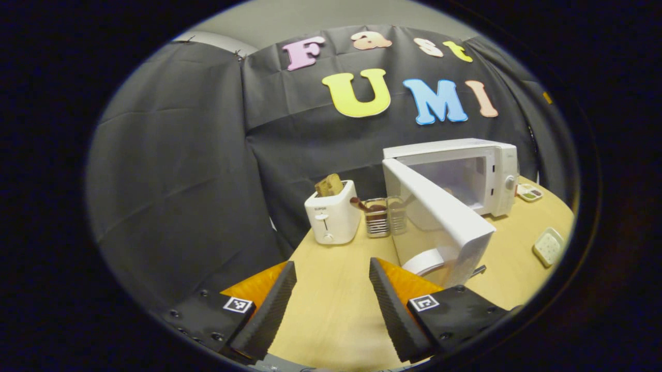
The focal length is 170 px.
At what distance from the camera does the spot at [271, 208] appear (centimetres)? 93.2
whats closer to the camera the spot at [210, 278] or the spot at [311, 81] spot at [210, 278]
Depth reading at the spot at [300, 257] (centimetres)? 47.9
When you look at this photo, can you tell me which of the two, the spot at [390, 298] or the spot at [333, 192], is positioned farther away from the camera that took it? spot at [333, 192]
What is the distance between the camera and the spot at [416, 137] (centimetres)? 73.8
